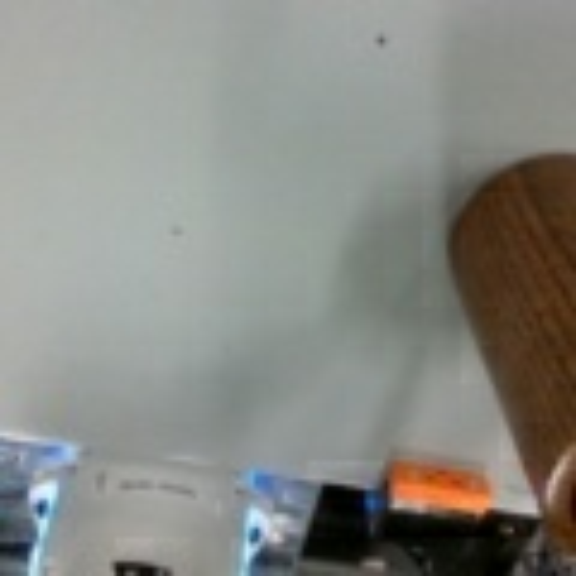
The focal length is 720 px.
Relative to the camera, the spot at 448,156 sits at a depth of 316 mm.
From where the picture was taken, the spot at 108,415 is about 394 mm away.
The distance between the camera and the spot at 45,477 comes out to 572 mm.
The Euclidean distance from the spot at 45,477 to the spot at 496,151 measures 433 mm.
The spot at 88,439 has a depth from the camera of 403 mm.
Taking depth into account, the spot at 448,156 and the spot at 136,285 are 157 mm apart.
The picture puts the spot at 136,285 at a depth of 349 mm.
